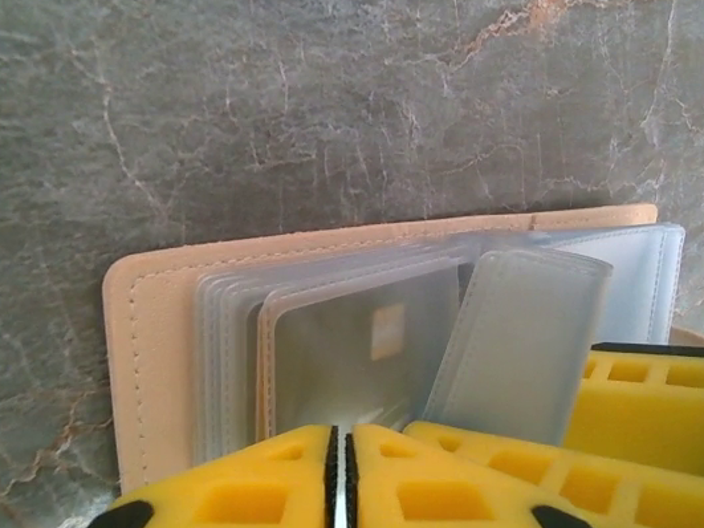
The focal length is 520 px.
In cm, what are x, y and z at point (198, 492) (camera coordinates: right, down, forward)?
(-1.9, 2.9, 6.6)

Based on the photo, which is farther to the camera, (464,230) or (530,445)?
(464,230)

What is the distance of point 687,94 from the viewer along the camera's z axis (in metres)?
0.178

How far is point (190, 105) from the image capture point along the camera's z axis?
0.083m

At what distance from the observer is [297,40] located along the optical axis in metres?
0.092

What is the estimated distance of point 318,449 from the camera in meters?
0.079

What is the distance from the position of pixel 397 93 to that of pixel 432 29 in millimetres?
16

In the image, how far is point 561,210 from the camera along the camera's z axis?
0.151 meters

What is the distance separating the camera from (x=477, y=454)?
9.5 cm

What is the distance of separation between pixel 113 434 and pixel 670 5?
189 mm

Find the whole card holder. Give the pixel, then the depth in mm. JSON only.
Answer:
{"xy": [155, 334], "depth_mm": 86}

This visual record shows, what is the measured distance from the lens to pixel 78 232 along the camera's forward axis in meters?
0.078

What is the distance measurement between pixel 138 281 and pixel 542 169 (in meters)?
0.107

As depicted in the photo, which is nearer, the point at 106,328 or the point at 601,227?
the point at 106,328

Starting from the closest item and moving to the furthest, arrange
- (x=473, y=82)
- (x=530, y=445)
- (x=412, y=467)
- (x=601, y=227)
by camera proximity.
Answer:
1. (x=412, y=467)
2. (x=530, y=445)
3. (x=473, y=82)
4. (x=601, y=227)

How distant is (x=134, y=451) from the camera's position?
0.294 ft

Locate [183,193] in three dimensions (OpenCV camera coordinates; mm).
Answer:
(-28, -12, 86)
